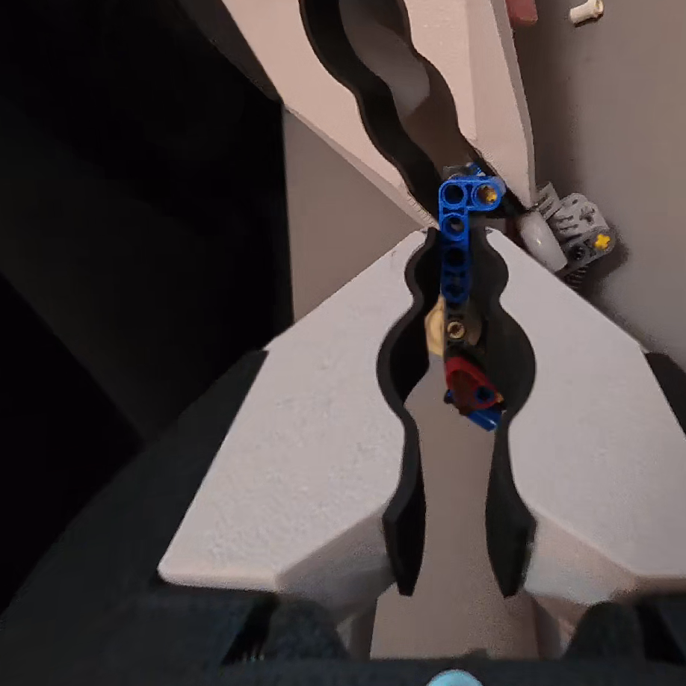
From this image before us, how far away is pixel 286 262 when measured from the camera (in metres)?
0.40

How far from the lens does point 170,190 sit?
0.36 metres

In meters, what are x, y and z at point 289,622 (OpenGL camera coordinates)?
(-0.004, -0.027, -0.063)

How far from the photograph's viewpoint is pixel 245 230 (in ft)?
1.25

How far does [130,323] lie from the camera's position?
330 mm

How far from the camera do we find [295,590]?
6.8 centimetres

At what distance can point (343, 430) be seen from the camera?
0.08 meters

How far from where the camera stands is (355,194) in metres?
0.28

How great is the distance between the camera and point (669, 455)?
7.2 centimetres

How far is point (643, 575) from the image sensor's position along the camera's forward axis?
0.200ft

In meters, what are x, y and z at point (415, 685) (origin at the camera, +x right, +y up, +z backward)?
(0.007, -0.029, -0.054)
